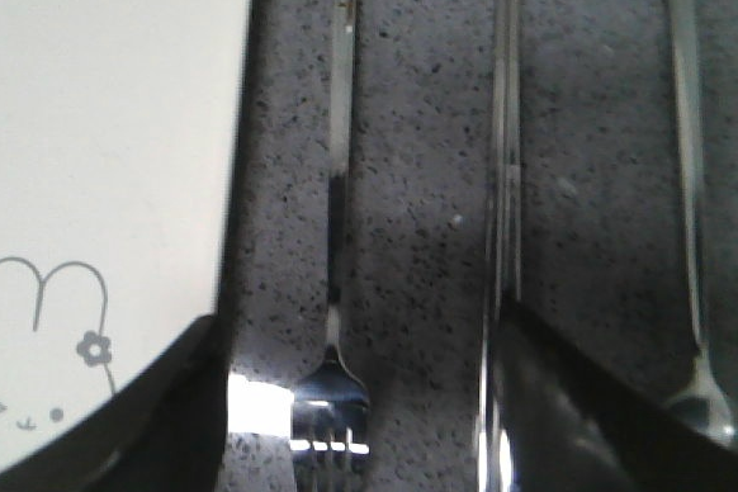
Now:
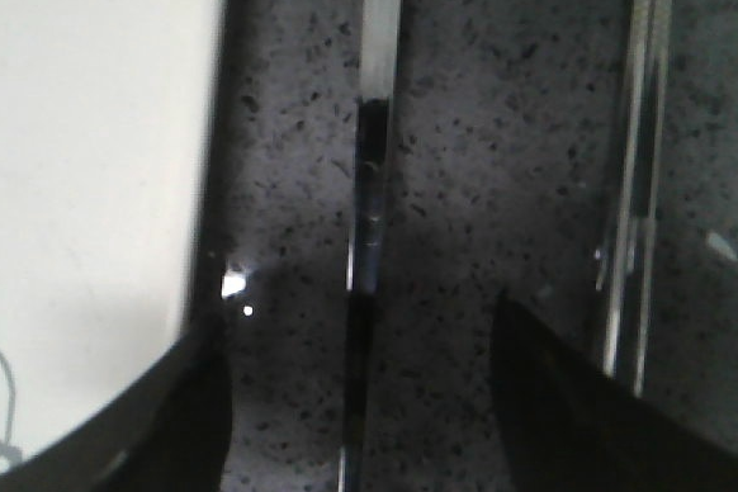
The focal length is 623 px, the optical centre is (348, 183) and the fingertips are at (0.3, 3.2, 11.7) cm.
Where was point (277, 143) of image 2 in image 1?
[280, 130]
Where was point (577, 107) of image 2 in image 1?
[468, 101]
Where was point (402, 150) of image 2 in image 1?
[360, 131]
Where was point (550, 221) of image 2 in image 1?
[457, 173]
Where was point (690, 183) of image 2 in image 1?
[542, 146]
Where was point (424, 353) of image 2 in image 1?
[379, 263]
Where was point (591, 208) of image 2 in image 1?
[481, 164]
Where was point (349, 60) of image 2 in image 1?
[324, 77]
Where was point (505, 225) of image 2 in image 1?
[428, 176]
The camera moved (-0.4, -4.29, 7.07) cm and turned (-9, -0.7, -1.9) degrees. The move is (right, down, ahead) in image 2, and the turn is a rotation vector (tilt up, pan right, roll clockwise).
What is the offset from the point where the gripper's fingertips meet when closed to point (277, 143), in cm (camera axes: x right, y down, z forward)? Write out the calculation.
In image 1: (280, 130)
Lens distortion: small
With the camera's turn undone = (280, 130) rotated by (9, 0.7, 1.9) degrees = (289, 27)
Disparity in y = 27 − 143 = -116 px
Pixels from centre = 27 − 183 = -156 px
Depth = (focal length × move down − pixels from centre × move ahead) ÷ disparity = (623 × (-4.29) − (-156) × 7.07) ÷ (-116) = (-2672.67 − (-1102.92)) ÷ (-116) = -1569.75 ÷ (-116) = 13.5 cm
Right of the camera = (x − centre x) × depth ÷ focal length = (277 − 348) × 13.5 ÷ 623 = -1.5 cm
Down from the camera = (y − centre y) × depth ÷ focal length = (143 − 183) × 13.5 ÷ 623 = -0.9 cm
Offset = (right, down, depth) − fingertips = (-1.5, -0.9, 13.5) − (0.3, 3.2, 11.7) = (-1.8, -4.1, 1.8) cm
Would closing now pinch that exact spot? no
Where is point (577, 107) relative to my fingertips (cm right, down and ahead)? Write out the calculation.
In image 1: (468, 101)
Lens distortion: small
With the camera's turn undone = (468, 101) rotated by (9, 0.7, 1.9) degrees = (485, 3)
Disparity in y = 3 − 107 = -104 px
Pixels from centre = 3 − 183 = -180 px
Depth = (focal length × move down − pixels from centre × move ahead) ÷ disparity = (623 × (-4.29) − (-180) × 7.07) ÷ (-104) = (-2672.67 − (-1272.6)) ÷ (-104) = -1400.07 ÷ (-104) = 13.5 cm
Right of the camera = (x − centre x) × depth ÷ focal length = (577 − 348) × 13.5 ÷ 623 = 5.0 cm
Down from the camera = (y − centre y) × depth ÷ focal length = (107 − 183) × 13.5 ÷ 623 = -1.6 cm
Offset = (right, down, depth) − fingertips = (5.0, -1.6, 13.5) − (0.3, 3.2, 11.7) = (4.7, -4.8, 1.8) cm
Would closing now pinch that exact spot? no
